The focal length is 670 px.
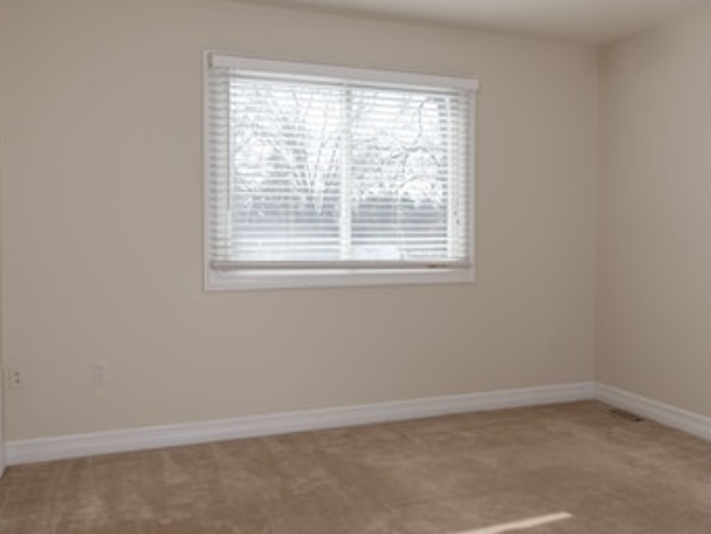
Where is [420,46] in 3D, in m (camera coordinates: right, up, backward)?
(0.41, 1.37, -4.07)

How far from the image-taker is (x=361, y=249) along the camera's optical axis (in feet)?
13.2

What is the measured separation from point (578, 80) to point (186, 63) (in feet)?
8.40

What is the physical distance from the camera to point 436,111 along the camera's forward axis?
4140mm

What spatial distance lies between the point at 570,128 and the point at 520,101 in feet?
1.41

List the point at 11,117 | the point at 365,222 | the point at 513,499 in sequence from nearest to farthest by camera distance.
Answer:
the point at 513,499 → the point at 11,117 → the point at 365,222

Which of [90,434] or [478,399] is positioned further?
[478,399]

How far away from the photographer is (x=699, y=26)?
142 inches

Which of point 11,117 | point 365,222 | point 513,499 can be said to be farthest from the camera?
point 365,222

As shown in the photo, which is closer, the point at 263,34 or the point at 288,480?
the point at 288,480

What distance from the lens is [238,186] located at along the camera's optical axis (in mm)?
3787

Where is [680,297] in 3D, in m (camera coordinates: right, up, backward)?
(1.94, -0.18, -3.83)

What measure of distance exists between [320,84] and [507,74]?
1.27m

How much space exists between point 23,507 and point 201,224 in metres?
1.57

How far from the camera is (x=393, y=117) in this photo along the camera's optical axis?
404cm

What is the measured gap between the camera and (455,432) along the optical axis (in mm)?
3848

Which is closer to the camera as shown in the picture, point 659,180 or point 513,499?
point 513,499

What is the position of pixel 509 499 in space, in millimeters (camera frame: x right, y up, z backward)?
(681, -1013, -2896)

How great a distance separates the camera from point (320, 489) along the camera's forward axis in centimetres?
307

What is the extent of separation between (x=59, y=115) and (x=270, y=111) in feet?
3.51

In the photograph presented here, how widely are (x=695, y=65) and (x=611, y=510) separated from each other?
2.51 m

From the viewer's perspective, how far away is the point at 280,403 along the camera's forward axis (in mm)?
3906

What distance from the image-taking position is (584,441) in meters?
3.65
